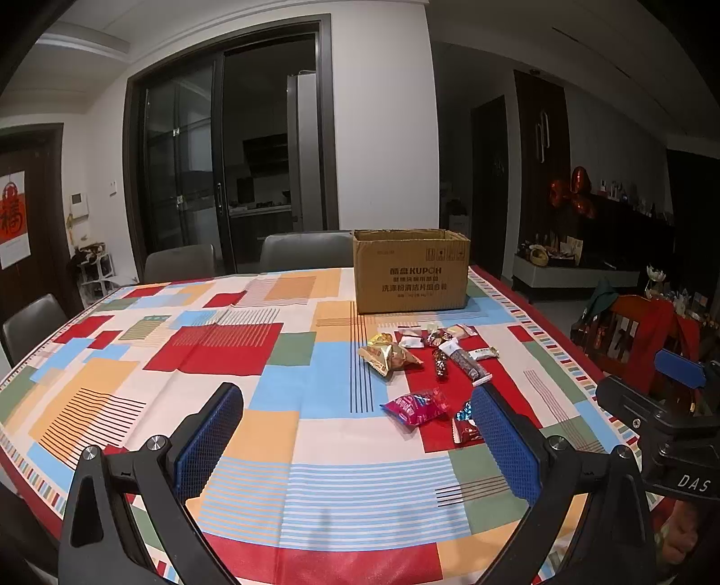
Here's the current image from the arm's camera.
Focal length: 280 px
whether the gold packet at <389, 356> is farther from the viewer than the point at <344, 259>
nope
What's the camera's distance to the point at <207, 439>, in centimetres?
about 7.4 centimetres
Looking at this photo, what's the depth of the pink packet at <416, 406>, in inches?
about 11.7 inches
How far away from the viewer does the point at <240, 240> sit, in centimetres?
about 345.1 centimetres
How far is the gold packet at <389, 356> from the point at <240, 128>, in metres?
about 3.944 metres
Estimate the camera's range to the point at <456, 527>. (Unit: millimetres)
about 176 millimetres
